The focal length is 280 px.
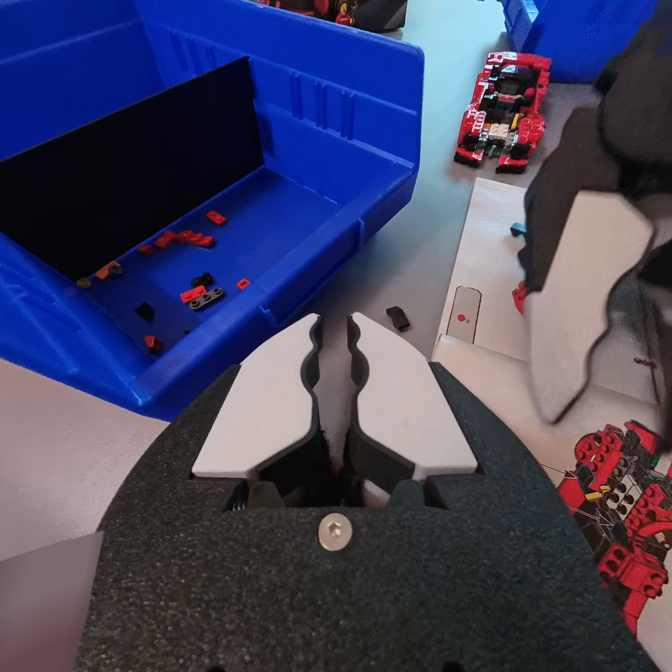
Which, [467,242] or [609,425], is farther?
[467,242]

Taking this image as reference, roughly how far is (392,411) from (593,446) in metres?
0.11

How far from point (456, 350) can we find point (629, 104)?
0.11 meters

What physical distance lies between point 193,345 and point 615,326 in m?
0.25

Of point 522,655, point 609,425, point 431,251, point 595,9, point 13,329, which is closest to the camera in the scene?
point 522,655

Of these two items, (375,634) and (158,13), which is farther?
(158,13)

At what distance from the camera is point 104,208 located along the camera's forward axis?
0.610 ft

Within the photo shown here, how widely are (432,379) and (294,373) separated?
0.04 metres

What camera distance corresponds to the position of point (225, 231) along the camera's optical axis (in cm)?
22.6

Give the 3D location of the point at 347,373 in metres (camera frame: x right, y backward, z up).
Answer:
(0.007, -0.169, -0.023)

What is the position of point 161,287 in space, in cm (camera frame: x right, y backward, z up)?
(-12.4, -19.9, 3.4)

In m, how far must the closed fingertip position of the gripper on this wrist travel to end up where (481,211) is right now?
0.18

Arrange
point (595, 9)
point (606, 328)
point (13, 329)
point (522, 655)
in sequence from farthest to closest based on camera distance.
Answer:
point (595, 9) → point (606, 328) → point (13, 329) → point (522, 655)

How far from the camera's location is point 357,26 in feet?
1.38

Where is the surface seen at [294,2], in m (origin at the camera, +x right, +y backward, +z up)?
(-0.058, -0.389, 0.460)

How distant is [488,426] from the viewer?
73 mm

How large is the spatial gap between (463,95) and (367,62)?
254mm

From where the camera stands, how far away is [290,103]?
0.20 m

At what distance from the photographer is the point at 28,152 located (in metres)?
0.15

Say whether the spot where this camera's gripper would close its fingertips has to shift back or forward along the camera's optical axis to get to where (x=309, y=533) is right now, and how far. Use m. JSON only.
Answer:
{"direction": "back", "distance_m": 0.095}

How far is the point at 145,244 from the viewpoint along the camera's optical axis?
0.716 ft

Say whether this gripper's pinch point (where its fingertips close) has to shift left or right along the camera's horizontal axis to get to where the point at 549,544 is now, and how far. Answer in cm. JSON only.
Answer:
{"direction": "right", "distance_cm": 3.9}

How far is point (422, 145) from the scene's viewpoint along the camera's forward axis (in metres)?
0.28

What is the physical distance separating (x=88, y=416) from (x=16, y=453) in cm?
3.5

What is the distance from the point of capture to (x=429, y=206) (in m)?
0.24

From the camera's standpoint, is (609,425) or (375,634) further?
(609,425)

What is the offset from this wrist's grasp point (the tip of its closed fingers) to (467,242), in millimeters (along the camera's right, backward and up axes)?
(102, -73, 63)
